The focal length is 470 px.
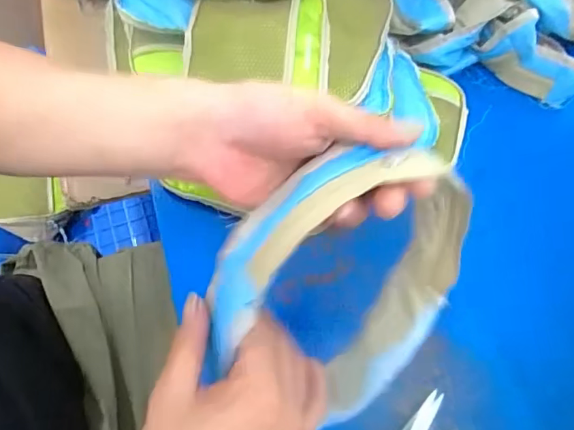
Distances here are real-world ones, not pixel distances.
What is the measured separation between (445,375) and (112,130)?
0.342 metres

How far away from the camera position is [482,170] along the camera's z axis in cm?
51.6

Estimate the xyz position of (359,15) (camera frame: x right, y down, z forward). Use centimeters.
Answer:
(7.8, -21.4, 50.6)

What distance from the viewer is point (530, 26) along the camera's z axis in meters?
0.516

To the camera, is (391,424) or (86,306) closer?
(391,424)

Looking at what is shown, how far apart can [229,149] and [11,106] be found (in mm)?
146

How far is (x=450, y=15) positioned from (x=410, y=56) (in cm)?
6.8

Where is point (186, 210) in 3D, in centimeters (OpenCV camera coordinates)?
(-10.4, -0.5, 48.0)

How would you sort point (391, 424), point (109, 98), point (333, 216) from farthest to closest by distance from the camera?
point (391, 424), point (109, 98), point (333, 216)

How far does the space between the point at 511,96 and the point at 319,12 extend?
253mm

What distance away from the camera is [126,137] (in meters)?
0.287

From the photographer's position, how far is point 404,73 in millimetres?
502

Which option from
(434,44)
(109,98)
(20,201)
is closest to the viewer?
(109,98)

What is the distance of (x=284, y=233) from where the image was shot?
0.264 metres

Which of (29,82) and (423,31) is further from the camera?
(423,31)

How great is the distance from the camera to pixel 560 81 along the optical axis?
0.546 meters

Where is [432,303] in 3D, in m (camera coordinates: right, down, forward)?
(0.101, 0.062, 0.327)

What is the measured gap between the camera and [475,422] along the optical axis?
15.92 inches

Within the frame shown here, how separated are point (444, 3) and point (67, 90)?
433 mm

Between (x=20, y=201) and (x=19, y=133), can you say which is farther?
(x=20, y=201)

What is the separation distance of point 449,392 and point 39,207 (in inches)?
26.23

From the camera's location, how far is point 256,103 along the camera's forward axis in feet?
0.863

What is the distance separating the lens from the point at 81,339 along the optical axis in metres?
0.447
